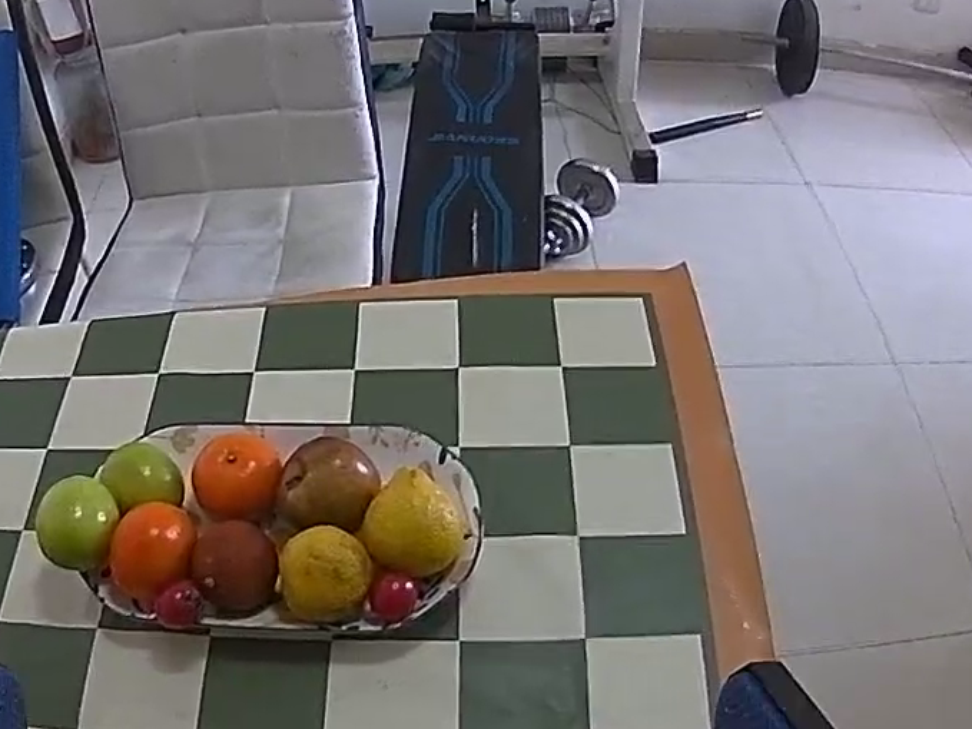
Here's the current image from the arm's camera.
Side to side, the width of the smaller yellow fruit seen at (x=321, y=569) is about 6 cm.
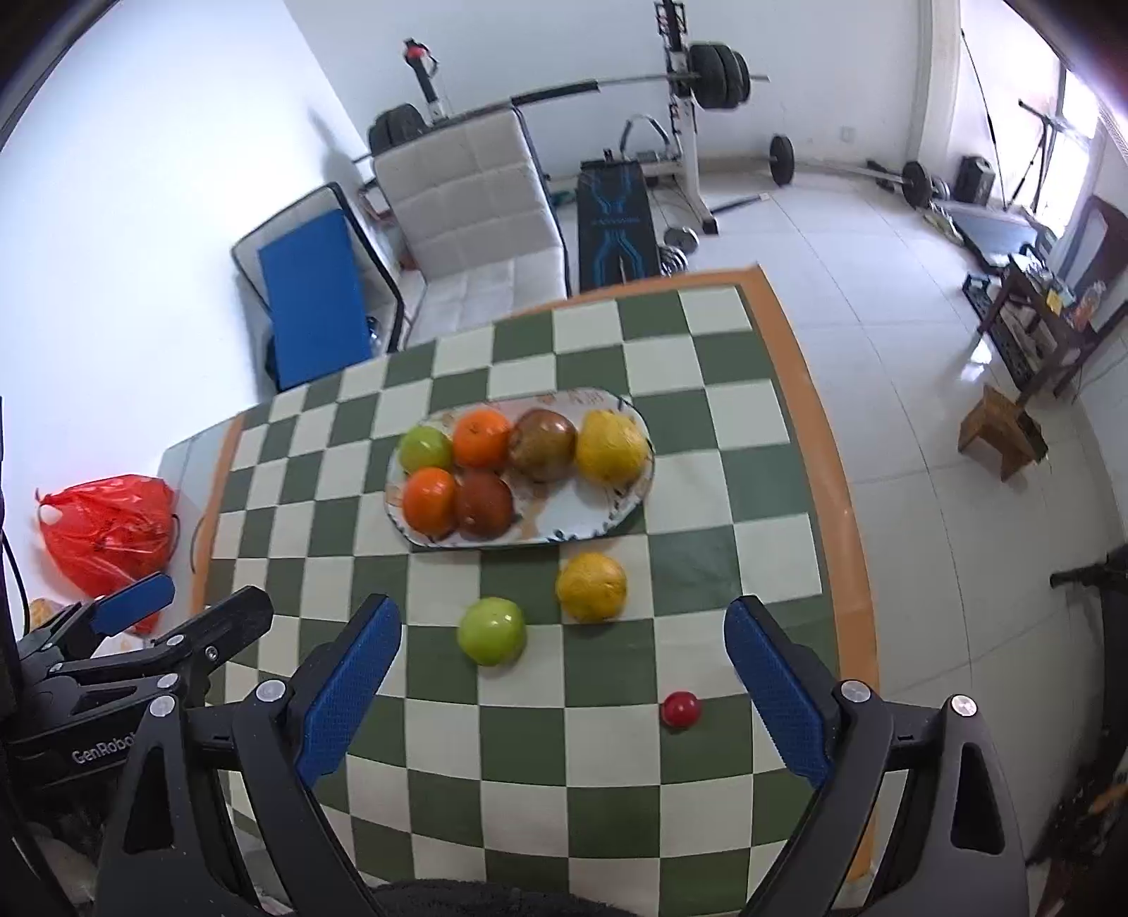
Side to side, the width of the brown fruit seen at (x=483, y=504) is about 5 cm.
